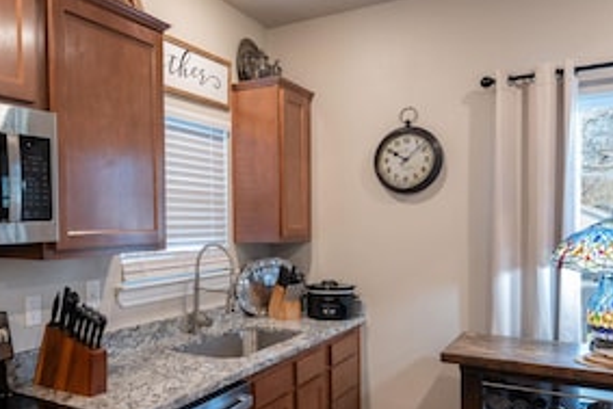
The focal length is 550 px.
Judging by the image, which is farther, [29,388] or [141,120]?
[141,120]

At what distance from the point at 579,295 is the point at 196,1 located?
249 cm

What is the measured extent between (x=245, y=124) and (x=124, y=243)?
1445 mm

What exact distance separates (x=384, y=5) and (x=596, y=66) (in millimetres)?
1196

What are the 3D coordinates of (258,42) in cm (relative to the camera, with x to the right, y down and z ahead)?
(-35, -106, 368)

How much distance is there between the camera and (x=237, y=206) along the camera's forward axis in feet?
10.7

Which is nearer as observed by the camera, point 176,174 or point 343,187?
point 176,174

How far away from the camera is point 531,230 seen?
9.83ft

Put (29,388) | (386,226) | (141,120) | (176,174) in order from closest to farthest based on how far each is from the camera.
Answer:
(29,388), (141,120), (176,174), (386,226)

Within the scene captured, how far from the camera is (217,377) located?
6.36 feet

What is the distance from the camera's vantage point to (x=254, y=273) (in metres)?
3.28

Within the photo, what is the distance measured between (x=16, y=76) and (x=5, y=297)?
0.79 meters

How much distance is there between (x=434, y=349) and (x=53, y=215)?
2373 millimetres

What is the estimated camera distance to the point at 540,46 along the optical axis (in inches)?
123

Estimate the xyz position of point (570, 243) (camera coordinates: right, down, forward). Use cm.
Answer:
(112, 18, 262)

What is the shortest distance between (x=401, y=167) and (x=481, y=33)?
0.83 metres

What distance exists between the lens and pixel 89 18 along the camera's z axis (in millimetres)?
1864

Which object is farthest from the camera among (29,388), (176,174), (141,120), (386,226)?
(386,226)

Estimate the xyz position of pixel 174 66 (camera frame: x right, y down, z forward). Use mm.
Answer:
(-693, -694, 2748)

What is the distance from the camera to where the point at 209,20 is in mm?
3116

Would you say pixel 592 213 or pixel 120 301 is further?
pixel 592 213

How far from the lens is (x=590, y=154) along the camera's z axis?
3053mm

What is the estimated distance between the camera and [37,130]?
159cm
